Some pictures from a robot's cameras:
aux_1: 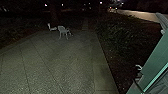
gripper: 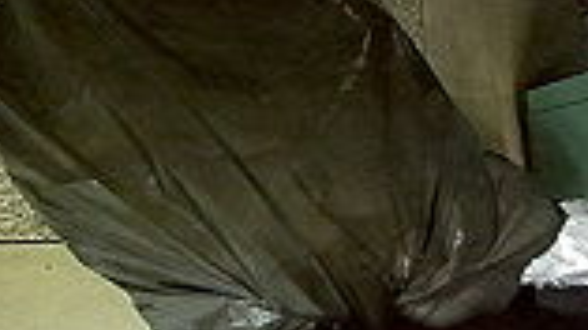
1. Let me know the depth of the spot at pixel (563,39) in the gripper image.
101.9 cm
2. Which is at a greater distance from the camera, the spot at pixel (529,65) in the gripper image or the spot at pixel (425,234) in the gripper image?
the spot at pixel (529,65) in the gripper image
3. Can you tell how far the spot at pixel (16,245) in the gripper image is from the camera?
62.7 cm
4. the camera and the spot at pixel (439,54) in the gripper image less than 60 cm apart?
nope
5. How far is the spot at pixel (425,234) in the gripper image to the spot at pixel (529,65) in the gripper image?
108.7 cm
